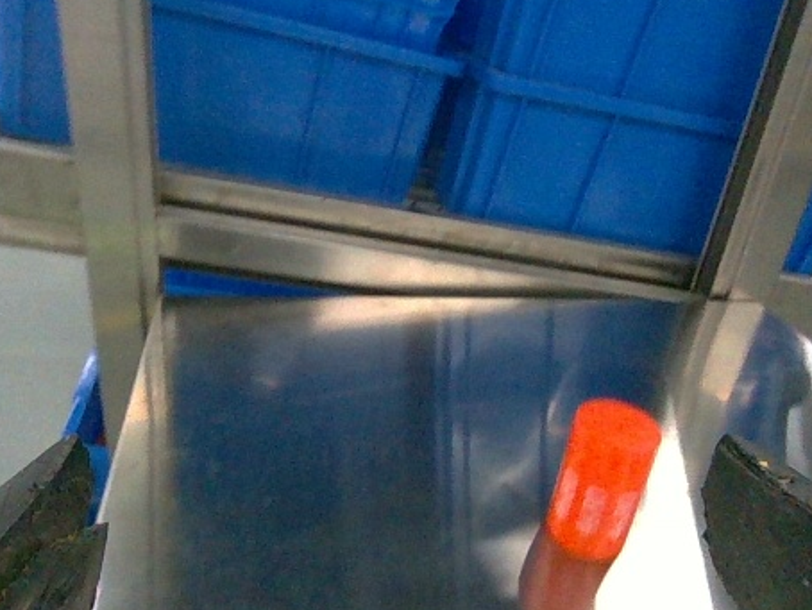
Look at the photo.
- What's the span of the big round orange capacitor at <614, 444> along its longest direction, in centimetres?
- about 9.4 cm
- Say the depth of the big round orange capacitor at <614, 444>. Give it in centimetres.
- about 38.8 cm
